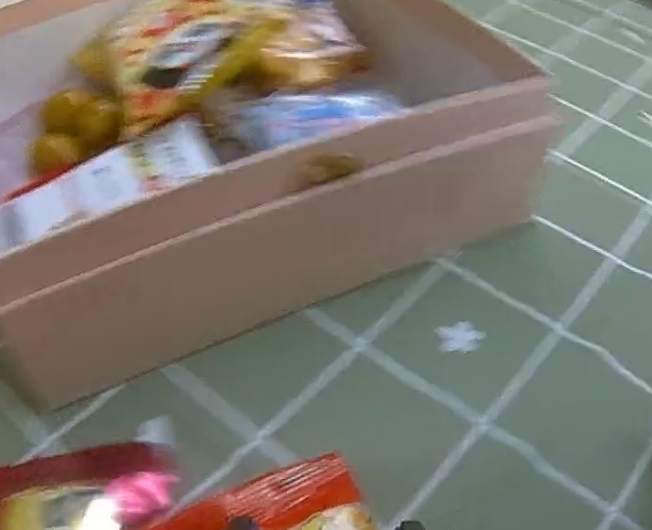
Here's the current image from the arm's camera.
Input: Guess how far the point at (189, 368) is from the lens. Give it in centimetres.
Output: About 22.1 centimetres
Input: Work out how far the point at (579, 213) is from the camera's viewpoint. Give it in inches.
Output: About 10.8 inches
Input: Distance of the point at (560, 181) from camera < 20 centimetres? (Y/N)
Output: N
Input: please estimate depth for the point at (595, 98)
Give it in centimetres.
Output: About 34.2 centimetres
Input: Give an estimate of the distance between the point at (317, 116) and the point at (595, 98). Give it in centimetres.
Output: About 16.4 centimetres
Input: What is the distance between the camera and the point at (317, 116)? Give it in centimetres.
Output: About 27.8 centimetres
